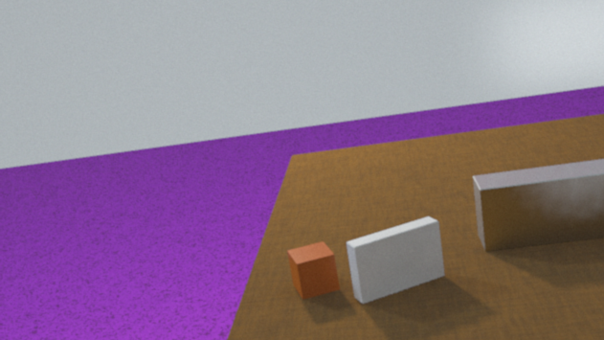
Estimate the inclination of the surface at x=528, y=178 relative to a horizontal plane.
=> Roughly 1°
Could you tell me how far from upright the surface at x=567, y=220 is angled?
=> Roughly 0°
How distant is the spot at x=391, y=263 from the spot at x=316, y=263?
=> Roughly 6.8 cm
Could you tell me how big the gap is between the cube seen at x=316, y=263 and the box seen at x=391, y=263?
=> Roughly 2.4 cm
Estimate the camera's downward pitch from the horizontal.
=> Roughly 16°
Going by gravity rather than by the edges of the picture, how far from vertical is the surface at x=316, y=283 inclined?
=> Roughly 0°
